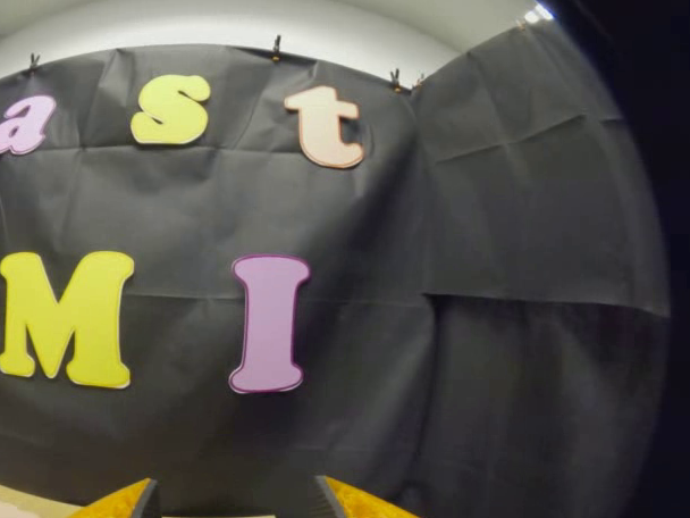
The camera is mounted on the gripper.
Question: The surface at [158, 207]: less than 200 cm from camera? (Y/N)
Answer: Y.

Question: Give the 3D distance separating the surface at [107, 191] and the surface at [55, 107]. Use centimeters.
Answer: 38.5

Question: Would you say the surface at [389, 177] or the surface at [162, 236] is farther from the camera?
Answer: surface at [389, 177]

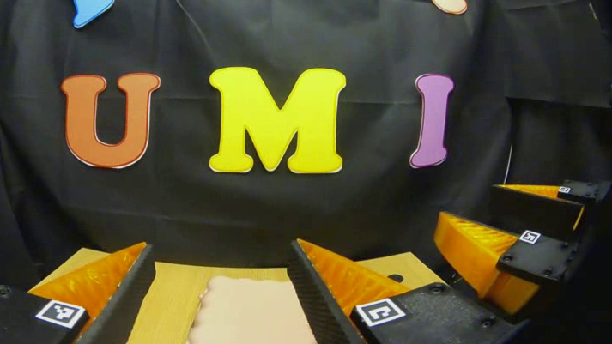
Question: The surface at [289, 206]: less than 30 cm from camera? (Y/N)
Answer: N.

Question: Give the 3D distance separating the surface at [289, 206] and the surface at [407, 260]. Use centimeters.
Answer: 46.8

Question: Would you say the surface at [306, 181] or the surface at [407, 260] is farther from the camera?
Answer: surface at [407, 260]

